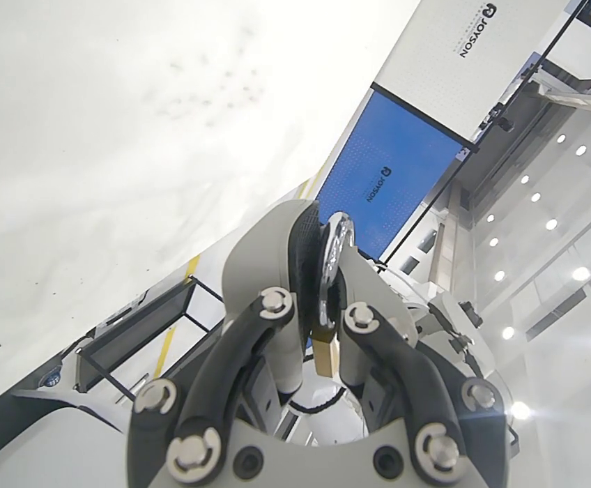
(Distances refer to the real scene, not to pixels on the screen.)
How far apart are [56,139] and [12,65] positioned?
0.138ft

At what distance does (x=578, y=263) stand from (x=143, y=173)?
9.884 m

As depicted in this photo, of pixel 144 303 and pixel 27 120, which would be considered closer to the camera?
pixel 27 120

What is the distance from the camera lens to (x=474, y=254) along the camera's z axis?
993.4 cm

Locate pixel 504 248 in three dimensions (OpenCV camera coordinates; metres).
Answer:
(6.168, 0.145, 9.218)

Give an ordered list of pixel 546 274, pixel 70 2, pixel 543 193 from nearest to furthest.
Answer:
pixel 70 2 < pixel 546 274 < pixel 543 193

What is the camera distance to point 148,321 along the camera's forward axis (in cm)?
213.0

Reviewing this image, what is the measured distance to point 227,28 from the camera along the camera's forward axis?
201mm

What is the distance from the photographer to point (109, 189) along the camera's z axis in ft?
0.709

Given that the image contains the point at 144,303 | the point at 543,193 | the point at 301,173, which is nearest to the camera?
the point at 301,173

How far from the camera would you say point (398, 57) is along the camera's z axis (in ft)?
8.518

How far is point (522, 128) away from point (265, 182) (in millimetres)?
11490

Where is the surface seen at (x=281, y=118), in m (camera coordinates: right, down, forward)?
(-0.015, -0.137, 0.363)

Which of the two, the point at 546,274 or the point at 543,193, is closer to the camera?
the point at 546,274

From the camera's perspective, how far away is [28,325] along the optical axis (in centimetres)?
24.3

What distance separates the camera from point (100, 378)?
1937mm

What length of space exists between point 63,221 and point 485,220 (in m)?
11.659

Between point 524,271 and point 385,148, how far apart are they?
7.858 m

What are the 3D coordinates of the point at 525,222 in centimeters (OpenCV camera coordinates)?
(664.2, -62.5, 894.5)

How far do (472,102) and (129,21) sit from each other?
2.948m

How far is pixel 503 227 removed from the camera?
31.288ft

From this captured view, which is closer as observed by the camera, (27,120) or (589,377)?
(27,120)

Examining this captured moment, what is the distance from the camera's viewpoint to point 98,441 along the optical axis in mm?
421
